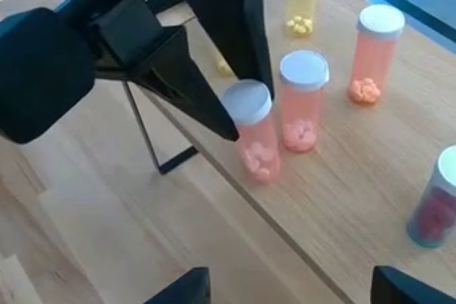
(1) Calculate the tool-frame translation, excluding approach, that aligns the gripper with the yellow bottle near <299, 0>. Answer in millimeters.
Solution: Right: 21 mm, then up: 88 mm.
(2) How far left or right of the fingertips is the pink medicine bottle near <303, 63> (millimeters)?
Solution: Right: 15 mm.
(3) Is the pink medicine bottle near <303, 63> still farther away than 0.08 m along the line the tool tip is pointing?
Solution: Yes.
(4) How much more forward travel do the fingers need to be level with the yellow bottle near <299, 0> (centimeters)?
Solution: Approx. 26 cm.
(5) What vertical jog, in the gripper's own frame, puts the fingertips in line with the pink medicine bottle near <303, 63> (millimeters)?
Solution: Up: 47 mm.
